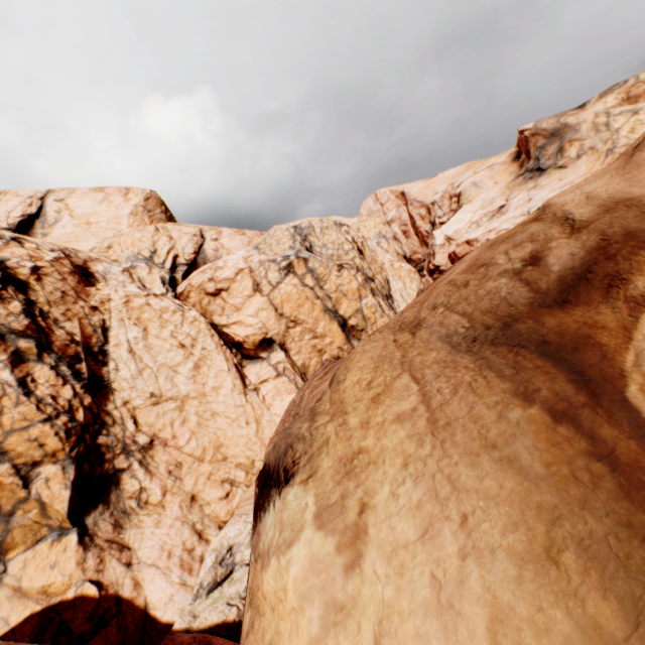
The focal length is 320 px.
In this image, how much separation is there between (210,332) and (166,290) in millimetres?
5668

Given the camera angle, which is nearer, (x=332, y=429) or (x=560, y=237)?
(x=332, y=429)

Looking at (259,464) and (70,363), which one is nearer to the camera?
(70,363)

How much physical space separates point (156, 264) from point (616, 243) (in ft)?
105

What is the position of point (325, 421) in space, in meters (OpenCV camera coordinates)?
(0.02, 0.94, 3.04)

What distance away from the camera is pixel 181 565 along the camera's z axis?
55.3 feet

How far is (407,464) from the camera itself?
2352 mm

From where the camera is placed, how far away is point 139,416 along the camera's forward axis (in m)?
21.0

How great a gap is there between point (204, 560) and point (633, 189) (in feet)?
67.0

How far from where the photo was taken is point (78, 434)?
17.3 metres

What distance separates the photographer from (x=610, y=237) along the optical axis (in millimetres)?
3463

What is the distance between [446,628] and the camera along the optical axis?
5.18 ft

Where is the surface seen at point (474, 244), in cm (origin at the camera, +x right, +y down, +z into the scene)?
(1187, -611, 2523)

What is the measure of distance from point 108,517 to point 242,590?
8.43m

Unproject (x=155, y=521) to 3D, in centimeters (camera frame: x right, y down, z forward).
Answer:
(-954, 1138, 1844)

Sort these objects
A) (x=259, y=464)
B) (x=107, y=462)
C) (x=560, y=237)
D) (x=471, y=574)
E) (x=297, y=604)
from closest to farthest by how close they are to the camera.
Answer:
(x=471, y=574), (x=297, y=604), (x=560, y=237), (x=107, y=462), (x=259, y=464)

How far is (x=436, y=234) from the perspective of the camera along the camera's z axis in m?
33.4

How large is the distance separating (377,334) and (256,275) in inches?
1077

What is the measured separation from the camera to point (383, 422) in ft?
9.07

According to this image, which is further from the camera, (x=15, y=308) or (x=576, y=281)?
(x=15, y=308)

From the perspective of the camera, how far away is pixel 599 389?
241 centimetres

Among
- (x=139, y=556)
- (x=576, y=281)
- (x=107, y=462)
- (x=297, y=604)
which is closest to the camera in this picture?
(x=297, y=604)

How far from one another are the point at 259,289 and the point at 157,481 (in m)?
17.1
